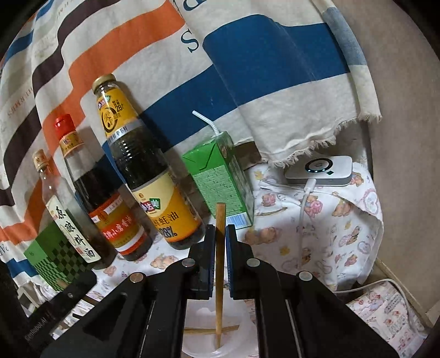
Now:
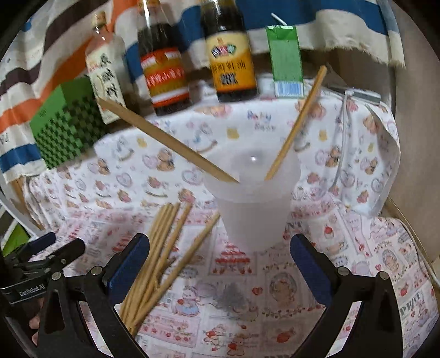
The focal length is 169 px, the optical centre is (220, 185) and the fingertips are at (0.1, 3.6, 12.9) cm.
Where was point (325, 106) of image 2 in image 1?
[279, 226]
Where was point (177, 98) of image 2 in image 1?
[135, 246]
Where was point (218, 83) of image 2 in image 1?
[161, 234]
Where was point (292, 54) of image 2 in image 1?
[222, 184]
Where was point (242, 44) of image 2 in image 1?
[166, 189]
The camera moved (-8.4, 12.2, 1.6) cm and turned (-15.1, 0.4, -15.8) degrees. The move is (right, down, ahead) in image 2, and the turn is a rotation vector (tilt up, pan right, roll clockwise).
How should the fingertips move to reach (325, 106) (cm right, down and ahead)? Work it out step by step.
Match in image 1: (279, 226)
Lens distortion: too large to triangulate
Depth by eye ≈ 17.9 cm
Right of the camera ≈ 14.3 cm
Down from the camera ≈ -10.7 cm
Offset = (right, down, depth) - fingertips = (14.3, -10.7, 17.9) - (0.1, 3.6, 12.9) = (14.2, -14.3, 5.0) cm
Between the fingers? no
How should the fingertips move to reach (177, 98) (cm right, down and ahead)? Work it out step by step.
Match in image 1: (135, 246)
Lens distortion: too large to triangulate
Depth by eye ≈ 21.9 cm
Right of the camera ≈ -6.2 cm
Down from the camera ≈ -12.7 cm
Offset = (right, down, depth) - fingertips = (-6.2, -12.7, 21.9) - (0.1, 3.6, 12.9) = (-6.3, -16.3, 9.0) cm
Between the fingers? no
